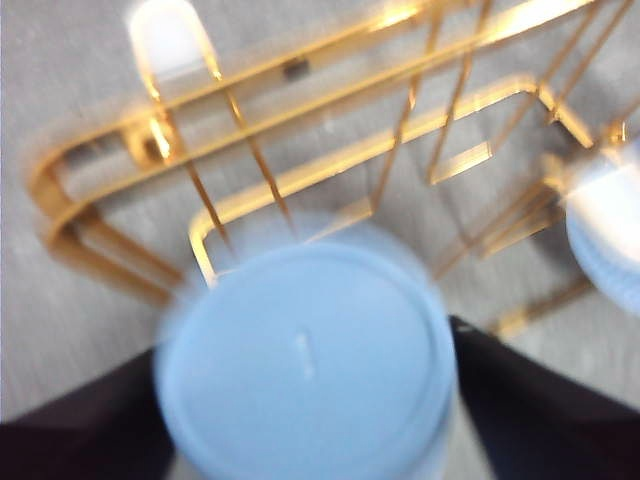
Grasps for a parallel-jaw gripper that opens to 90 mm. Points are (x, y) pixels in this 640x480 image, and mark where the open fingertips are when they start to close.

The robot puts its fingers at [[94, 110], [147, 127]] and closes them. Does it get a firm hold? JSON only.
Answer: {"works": false, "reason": "misses"}

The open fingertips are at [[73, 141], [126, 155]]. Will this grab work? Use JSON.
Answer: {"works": true}

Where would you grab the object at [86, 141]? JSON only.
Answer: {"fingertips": [[59, 146], [136, 158]]}

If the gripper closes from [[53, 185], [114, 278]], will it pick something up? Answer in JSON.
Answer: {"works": false, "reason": "slips"}

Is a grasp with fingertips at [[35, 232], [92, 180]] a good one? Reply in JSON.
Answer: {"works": true}

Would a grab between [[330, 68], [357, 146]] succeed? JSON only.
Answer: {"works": true}

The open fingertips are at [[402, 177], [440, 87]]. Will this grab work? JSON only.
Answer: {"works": false, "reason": "slips"}

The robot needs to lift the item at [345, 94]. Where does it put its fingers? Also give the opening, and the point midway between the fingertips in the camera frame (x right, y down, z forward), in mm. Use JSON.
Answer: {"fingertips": [[346, 80], [361, 127]], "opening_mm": 35, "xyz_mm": [16, -83, 275]}

